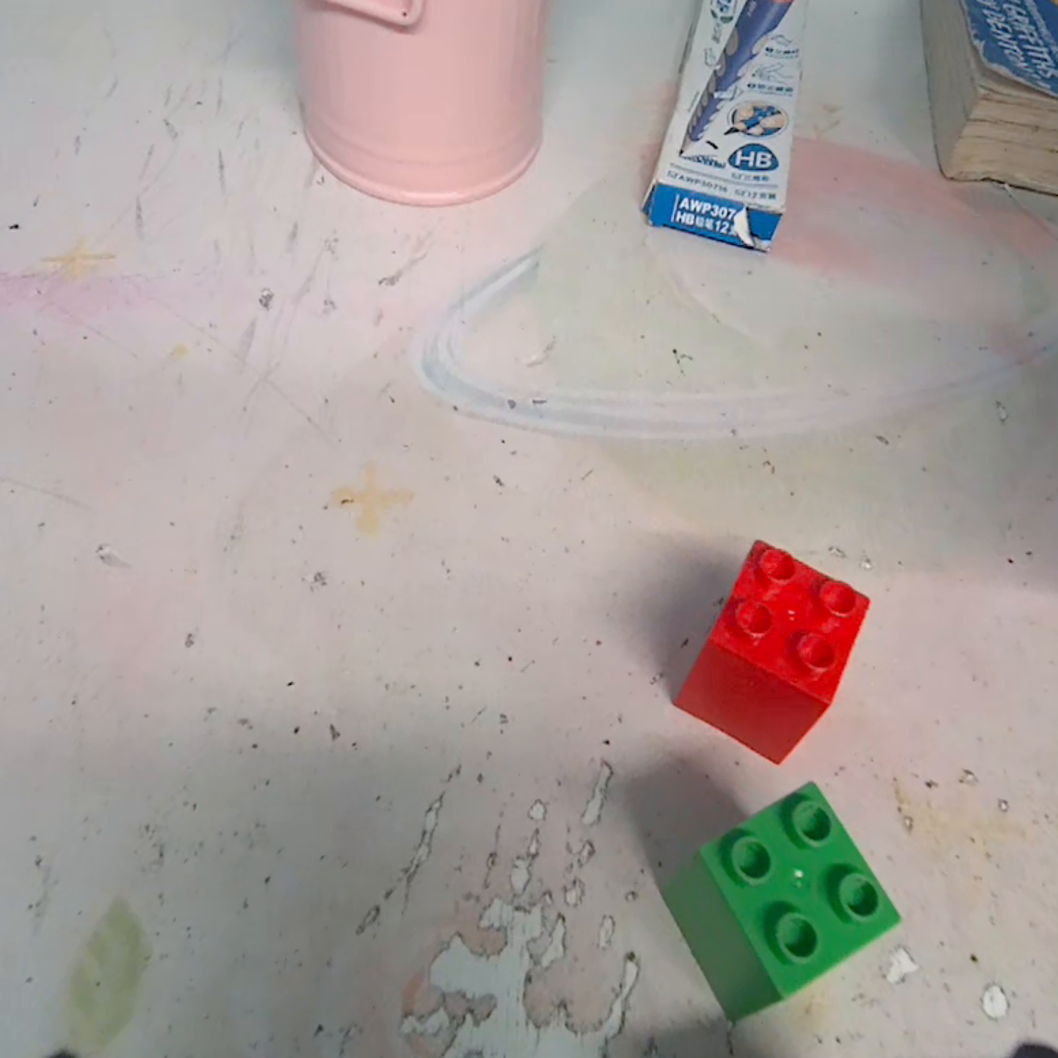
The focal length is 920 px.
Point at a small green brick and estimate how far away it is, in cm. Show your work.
Location: (776, 896)
Opposite edges: (694, 952), (859, 853)
Size in pixels = sqrt((859 - 694)**2 + (952 - 853)**2) = 192 px
True size ~ 4.4 cm
Depth = focal length * true size / size in pixels = 920 * 4.4 / 192 = 21.1 cm
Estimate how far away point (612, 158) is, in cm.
36.7
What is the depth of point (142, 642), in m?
0.252
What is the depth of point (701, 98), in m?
0.367
